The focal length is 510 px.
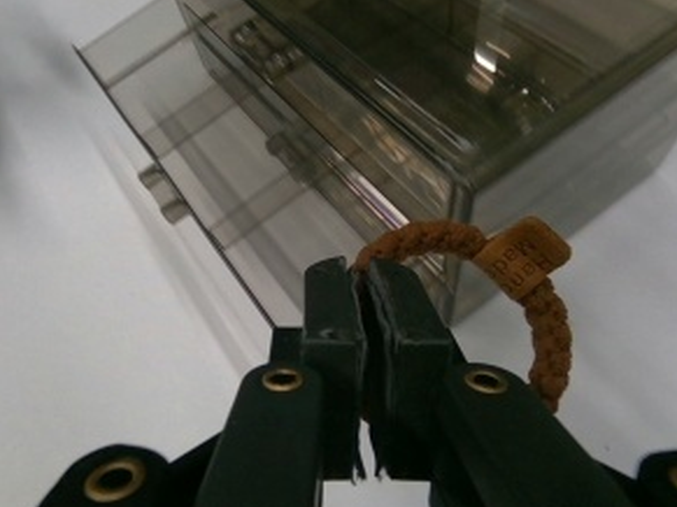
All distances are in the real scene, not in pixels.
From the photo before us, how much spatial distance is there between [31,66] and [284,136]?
0.236 metres

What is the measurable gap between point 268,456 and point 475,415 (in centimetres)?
2.6

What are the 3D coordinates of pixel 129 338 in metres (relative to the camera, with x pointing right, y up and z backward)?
(-0.106, -0.043, -0.249)

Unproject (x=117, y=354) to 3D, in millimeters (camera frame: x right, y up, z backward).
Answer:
(-111, -51, -245)

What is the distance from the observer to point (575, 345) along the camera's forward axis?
0.719 feet

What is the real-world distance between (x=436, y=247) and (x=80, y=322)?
0.226 meters

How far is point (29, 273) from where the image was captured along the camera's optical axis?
277 mm

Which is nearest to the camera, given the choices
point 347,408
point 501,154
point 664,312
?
point 347,408

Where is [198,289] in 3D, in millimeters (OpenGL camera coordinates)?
(-72, -19, -257)

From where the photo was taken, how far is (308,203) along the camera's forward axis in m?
0.273

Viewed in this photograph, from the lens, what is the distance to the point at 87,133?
0.326m

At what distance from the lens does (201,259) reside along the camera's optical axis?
0.266 m

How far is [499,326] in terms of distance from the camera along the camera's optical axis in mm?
228

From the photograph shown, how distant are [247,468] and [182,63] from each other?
31.6 cm

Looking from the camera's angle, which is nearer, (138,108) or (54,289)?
(54,289)

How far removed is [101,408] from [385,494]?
13.7 cm

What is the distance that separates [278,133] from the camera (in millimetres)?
295

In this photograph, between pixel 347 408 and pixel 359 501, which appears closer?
pixel 347 408

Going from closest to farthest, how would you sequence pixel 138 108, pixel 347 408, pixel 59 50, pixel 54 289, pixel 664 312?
pixel 347 408 < pixel 664 312 < pixel 54 289 < pixel 138 108 < pixel 59 50

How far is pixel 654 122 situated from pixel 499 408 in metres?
0.179

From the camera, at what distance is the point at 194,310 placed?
9.89 inches

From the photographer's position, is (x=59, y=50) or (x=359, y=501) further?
(x=59, y=50)

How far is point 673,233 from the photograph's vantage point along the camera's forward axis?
0.783ft
